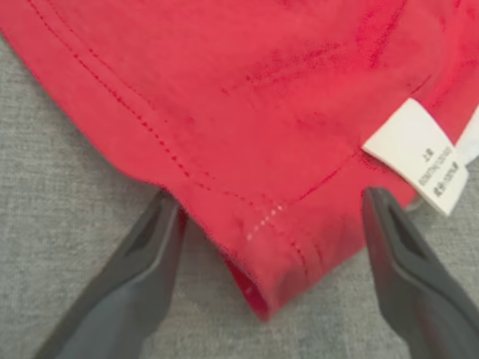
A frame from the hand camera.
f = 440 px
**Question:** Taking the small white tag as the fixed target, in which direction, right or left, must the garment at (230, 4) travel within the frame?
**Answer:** right

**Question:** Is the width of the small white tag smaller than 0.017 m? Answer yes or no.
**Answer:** no

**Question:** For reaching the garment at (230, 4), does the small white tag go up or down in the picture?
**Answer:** up

